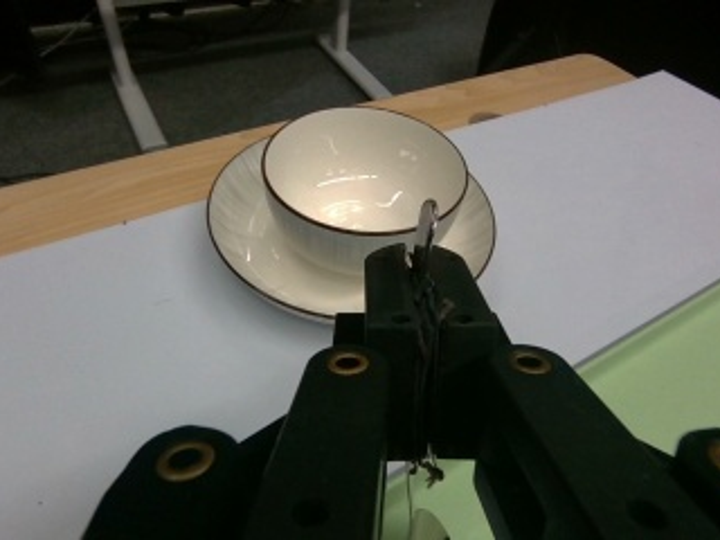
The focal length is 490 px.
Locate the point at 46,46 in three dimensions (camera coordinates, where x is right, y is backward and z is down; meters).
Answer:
(-1.056, -1.641, -0.753)

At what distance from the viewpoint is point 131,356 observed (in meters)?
0.262

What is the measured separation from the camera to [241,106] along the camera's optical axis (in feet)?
5.055

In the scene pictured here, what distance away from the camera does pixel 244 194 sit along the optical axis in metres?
0.323

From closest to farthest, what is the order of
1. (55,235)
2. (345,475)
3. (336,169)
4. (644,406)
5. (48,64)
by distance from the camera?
(345,475) → (644,406) → (336,169) → (55,235) → (48,64)

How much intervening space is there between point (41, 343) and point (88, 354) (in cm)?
2.7

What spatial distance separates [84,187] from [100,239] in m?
0.084

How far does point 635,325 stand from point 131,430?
11.70 inches

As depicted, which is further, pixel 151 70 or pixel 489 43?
pixel 151 70

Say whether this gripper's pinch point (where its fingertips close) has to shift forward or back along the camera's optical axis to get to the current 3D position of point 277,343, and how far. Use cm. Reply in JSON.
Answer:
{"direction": "forward", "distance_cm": 16.2}

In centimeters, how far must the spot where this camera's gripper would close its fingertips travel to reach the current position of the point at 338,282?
18.5

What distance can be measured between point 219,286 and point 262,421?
92 mm

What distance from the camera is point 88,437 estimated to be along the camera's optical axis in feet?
0.761

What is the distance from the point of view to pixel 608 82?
0.570 meters

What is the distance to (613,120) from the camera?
1.554 feet

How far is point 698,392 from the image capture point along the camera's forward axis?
0.276 meters

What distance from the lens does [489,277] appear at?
32.2 cm

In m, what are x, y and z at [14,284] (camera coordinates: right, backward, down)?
(-0.201, -0.285, 0.009)

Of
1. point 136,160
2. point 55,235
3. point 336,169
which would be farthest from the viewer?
point 136,160

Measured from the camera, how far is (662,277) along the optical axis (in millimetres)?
337

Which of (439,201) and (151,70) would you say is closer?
(439,201)

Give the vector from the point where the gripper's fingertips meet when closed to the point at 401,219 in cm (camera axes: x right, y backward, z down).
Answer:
(1.5, -19.1, -3.9)

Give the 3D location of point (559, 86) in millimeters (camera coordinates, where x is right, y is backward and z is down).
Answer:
(227, -553, -209)

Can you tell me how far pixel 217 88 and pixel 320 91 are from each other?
339mm

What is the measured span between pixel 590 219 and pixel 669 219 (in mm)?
68

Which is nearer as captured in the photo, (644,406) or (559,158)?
(644,406)

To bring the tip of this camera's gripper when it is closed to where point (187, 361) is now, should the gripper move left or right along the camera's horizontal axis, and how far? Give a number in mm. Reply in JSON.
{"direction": "left", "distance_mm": 103}
